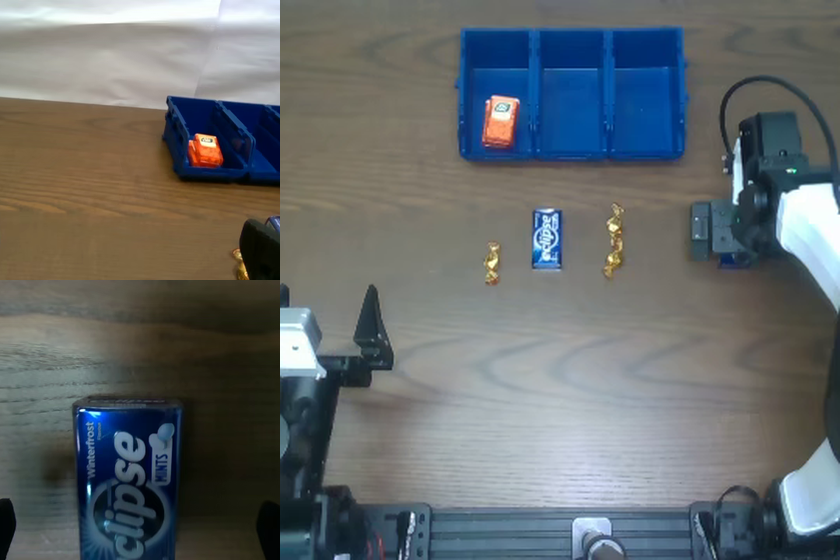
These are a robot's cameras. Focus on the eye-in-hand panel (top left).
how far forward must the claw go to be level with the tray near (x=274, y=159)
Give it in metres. Roughly 0.328 metres.
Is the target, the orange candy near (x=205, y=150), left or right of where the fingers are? Right.
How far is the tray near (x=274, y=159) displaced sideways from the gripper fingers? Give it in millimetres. 264 millimetres right.
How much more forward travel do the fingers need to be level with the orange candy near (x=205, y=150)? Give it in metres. Roughly 0.282 metres.
